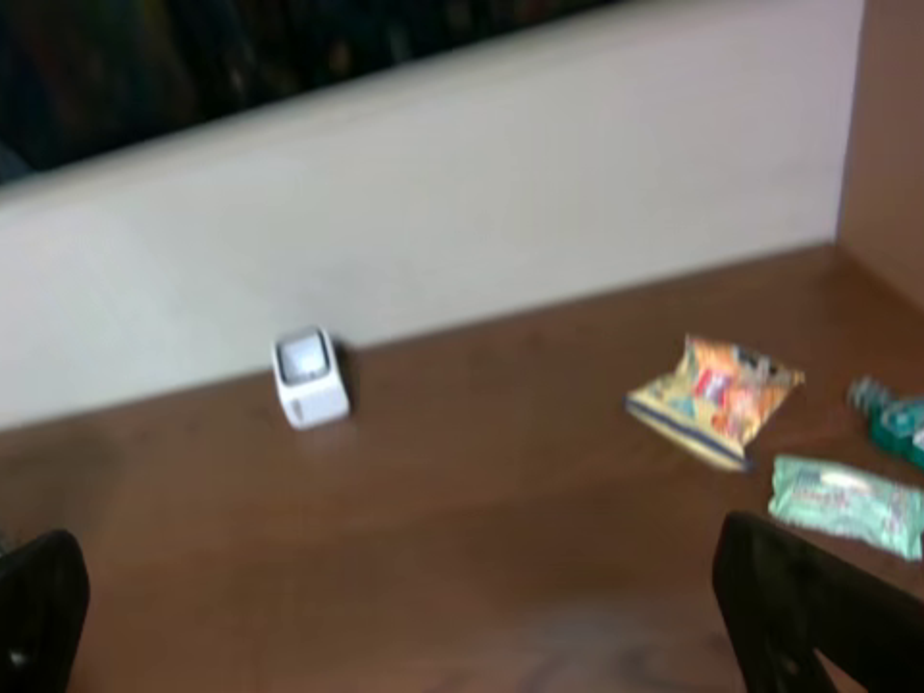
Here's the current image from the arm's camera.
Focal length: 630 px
In this photo, the way the yellow snack bag located at (709, 403) must go, left or right, to reach the white barcode scanner is left.
the depth move for the teal packet to reach the white barcode scanner, relative to the camera, is farther
The white barcode scanner, when compared with the teal packet in the photo, sits on the left.
Looking at the image, the white barcode scanner is positioned relative to the teal packet in this vertical direction: up.
